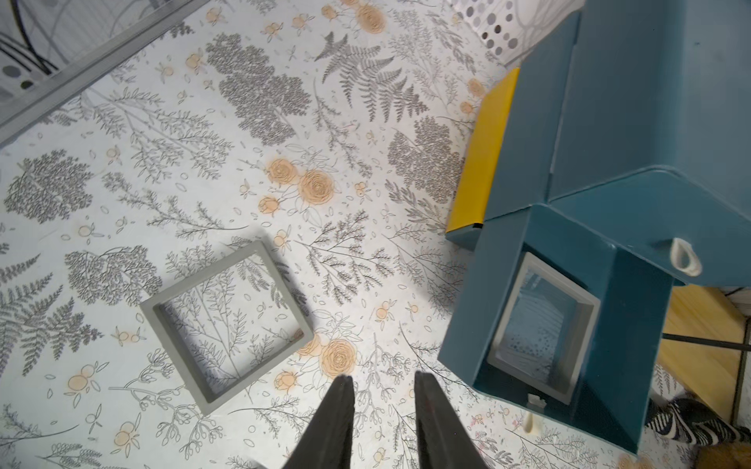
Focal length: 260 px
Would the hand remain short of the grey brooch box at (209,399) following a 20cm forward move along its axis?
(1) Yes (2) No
(2)
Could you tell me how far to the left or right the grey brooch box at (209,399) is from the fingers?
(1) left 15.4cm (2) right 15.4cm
(1)
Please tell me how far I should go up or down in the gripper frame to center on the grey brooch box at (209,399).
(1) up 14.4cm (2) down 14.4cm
(2)
